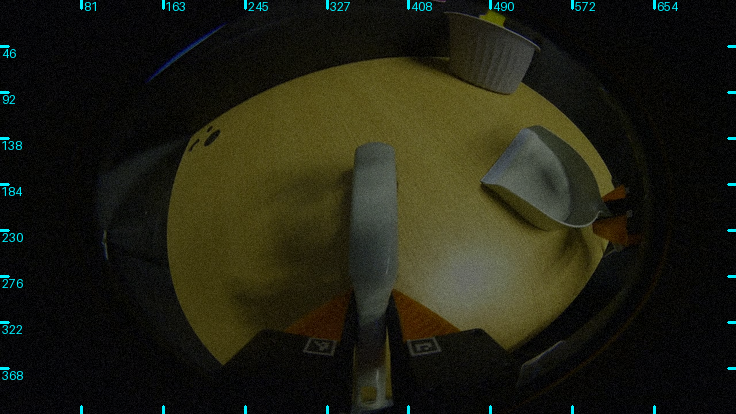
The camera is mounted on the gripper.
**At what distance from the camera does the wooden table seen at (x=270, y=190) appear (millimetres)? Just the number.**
202

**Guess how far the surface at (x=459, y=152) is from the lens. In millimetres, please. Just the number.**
202

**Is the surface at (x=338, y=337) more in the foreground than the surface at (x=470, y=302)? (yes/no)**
Yes.

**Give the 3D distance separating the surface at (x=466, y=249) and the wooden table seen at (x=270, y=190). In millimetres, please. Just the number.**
235

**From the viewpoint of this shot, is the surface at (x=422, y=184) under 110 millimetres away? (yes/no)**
No.

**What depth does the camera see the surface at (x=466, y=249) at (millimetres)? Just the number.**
167

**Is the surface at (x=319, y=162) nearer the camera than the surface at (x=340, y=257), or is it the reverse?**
surface at (x=340, y=257)

